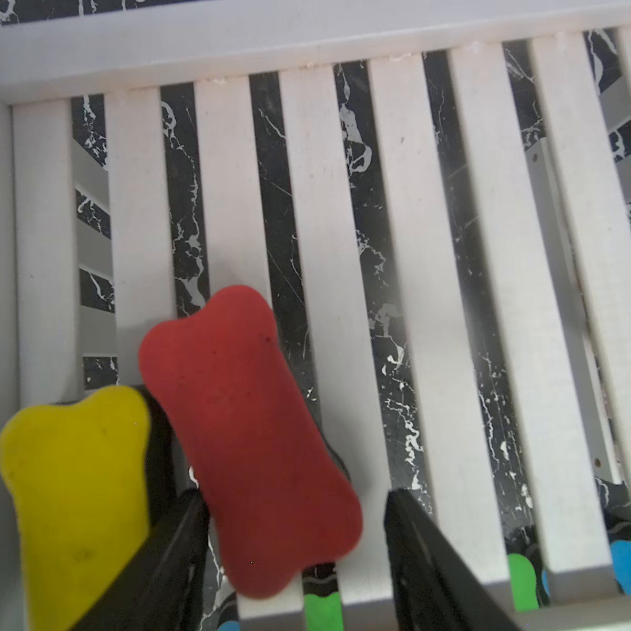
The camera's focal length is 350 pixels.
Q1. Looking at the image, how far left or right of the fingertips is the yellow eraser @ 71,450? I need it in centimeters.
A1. Left by 5.8 centimeters.

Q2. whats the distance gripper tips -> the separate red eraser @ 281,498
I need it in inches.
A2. 0.4 inches.

